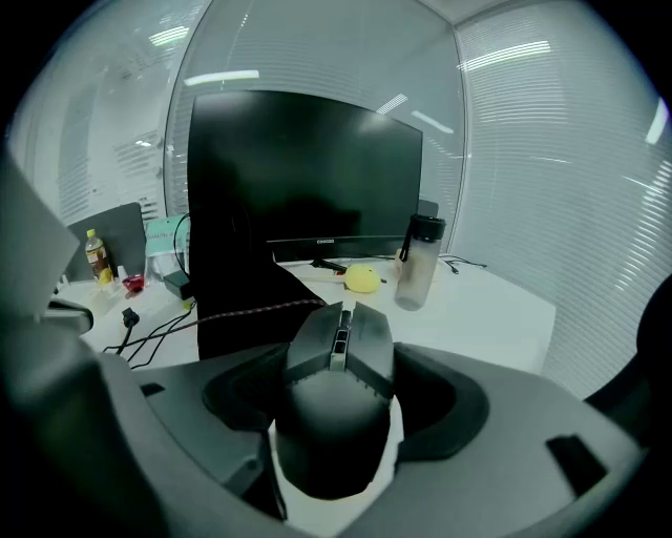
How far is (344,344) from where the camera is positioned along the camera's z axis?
0.091m

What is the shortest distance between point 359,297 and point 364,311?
0.249 meters

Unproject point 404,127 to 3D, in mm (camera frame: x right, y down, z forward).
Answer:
(189, -403, 352)

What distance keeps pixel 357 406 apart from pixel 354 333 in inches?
1.69

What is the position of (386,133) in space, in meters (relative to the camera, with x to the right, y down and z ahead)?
(0.128, -0.357, 0.343)

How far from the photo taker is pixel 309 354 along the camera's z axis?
3.27 inches

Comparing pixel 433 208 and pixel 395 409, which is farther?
pixel 433 208

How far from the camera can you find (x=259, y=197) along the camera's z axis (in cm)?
29.6

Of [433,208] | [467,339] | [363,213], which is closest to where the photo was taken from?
[467,339]

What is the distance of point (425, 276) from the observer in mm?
291

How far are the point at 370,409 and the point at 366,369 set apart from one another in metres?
0.021

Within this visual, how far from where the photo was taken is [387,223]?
1.444 feet

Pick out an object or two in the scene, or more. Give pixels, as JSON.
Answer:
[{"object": "black computer mouse", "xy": [333, 420]}]

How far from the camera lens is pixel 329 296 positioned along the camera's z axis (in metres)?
0.361

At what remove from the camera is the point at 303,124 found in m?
0.272

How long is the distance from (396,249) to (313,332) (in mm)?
580

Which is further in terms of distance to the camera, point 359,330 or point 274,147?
point 274,147

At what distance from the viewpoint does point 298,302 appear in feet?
0.774
